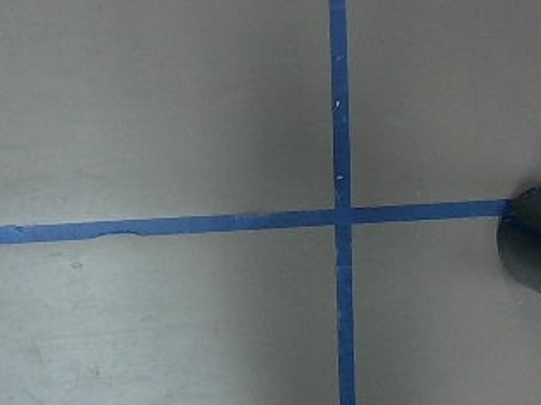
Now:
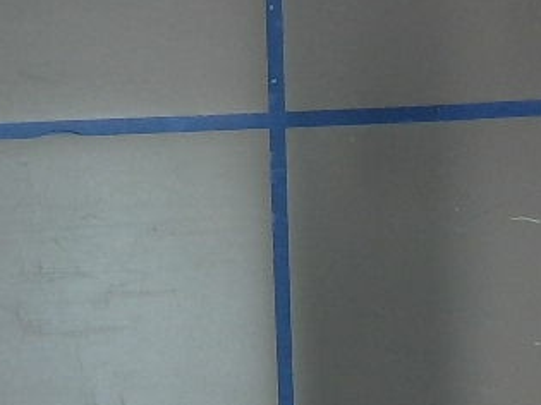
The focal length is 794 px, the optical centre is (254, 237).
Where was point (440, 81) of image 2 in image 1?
[505, 176]
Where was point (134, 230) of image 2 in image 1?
[195, 331]
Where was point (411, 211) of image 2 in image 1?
[476, 305]
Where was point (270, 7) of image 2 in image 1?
[337, 104]
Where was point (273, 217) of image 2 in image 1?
[338, 314]
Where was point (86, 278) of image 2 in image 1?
[145, 382]
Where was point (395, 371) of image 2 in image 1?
out of view
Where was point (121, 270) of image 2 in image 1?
[181, 372]
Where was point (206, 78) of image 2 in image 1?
[271, 175]
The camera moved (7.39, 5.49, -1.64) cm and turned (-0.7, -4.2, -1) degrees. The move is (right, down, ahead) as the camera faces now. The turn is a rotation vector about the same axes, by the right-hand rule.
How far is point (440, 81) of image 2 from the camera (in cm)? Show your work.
Same point in image 1: (505, 176)
Lens distortion: small
With the camera's turn undone = (505, 176) rotated by (0.7, 4.2, 1) degrees = (572, 170)
Disparity in x = 572 - 440 = 132 px
Pixels from centre = 572 - 254 = 318 px
Depth = (focal length * move right - pixels from centre * move ahead) / disparity = (794 * 7.39 - 318 * (-1.64)) / 132 = (5867.66 - (-521.52)) / 132 = 6389.18 / 132 = 48.4 cm
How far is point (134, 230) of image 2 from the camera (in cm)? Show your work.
Same point in image 1: (195, 331)
Lens distortion: small
With the camera's turn undone = (195, 331) rotated by (0.7, 4.2, 1) degrees = (252, 320)
Disparity in x = 252 - 134 = 118 px
Pixels from centre = 252 - 254 = -2 px
Depth = (focal length * move right - pixels from centre * move ahead) / disparity = (794 * 7.39 - (-2) * (-1.64)) / 118 = (5867.66 - 3.28) / 118 = 5864.38 / 118 = 49.7 cm
